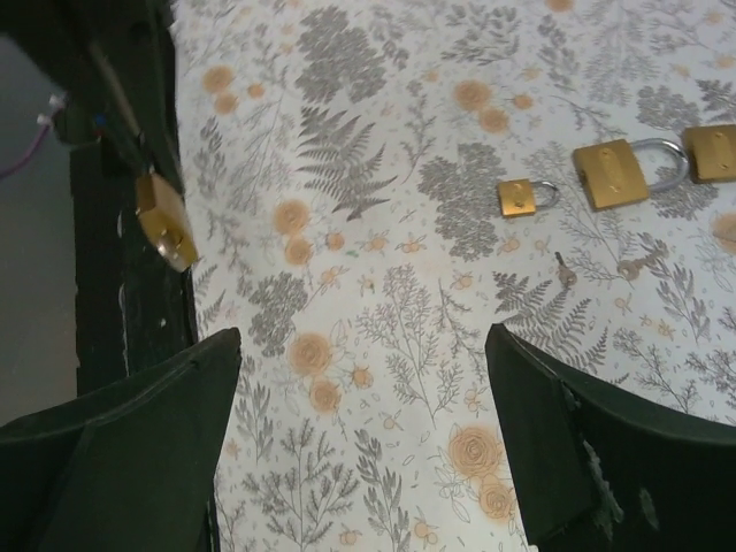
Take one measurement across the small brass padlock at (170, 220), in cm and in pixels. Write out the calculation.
Real span ≈ 1.8 cm
Edges: (143, 229), (187, 215)
Span in the image = √((187 − 143)² + (229 − 215)²) = 46 px
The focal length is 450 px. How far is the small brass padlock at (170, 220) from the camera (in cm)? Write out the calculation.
Distance = focal length × real span / span in the image = 450 × 1.8 / 46 = 17.6 cm
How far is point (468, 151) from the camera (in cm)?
47.2
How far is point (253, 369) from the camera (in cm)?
43.3
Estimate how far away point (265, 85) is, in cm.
53.2
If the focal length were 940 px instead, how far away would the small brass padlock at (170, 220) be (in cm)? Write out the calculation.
Distance = focal length × real span / span in the image = 940 × 1.8 / 46 = 36.8 cm
